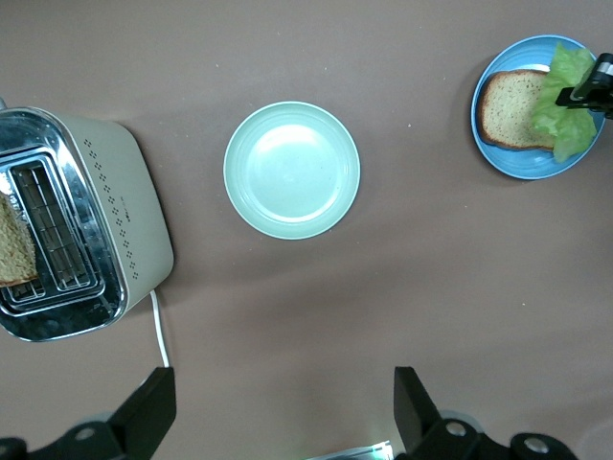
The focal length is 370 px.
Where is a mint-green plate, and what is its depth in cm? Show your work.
Position in the image: (292, 160)
Edges: (292, 102), (292, 239)
Span in the image = 239 - 102 = 137 px
Actual span: about 19.8 cm
Distance = focal length * actual span / span in the image = 370 * 19.8 / 137 = 53.5 cm
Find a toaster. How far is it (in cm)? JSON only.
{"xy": [75, 177], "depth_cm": 38.0}
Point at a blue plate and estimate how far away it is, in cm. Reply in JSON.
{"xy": [531, 53], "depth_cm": 52.9}
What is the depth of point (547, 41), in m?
0.521
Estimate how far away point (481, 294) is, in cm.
60.8
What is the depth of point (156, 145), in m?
0.550
